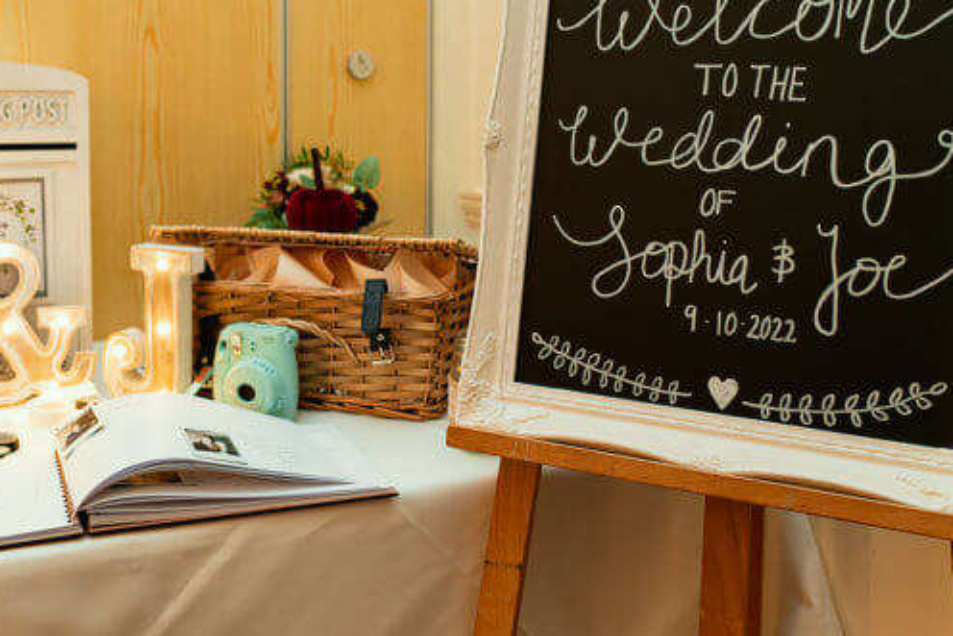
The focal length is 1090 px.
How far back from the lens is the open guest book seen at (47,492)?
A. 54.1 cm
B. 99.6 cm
B
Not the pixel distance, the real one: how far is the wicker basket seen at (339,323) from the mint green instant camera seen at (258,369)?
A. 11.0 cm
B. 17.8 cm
A
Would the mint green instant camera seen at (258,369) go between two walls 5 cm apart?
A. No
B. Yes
A
